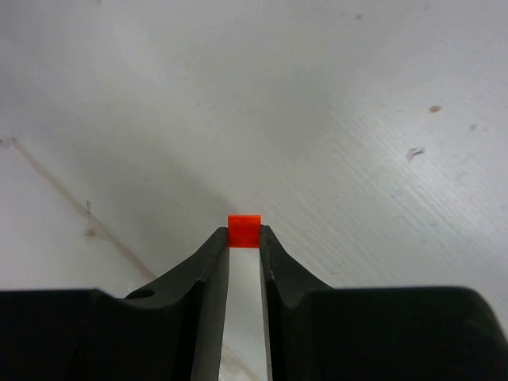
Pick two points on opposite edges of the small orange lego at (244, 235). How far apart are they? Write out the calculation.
True size ≈ 1.5 cm
Opposite edges: (244, 215), (244, 247)
Size in pixels = 247 − 215 = 32 px
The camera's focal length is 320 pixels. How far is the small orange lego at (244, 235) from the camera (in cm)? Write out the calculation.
Distance from the camera = focal length × true size ÷ size in pixels = 320 × 1.5 ÷ 32 = 15.0 cm
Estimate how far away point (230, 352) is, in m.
0.212
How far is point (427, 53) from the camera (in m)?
0.184
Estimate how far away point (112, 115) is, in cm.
20.7
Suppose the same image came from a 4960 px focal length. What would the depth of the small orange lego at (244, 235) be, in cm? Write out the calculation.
Distance from the camera = focal length × true size ÷ size in pixels = 4960 × 1.5 ÷ 32 = 232.5 cm
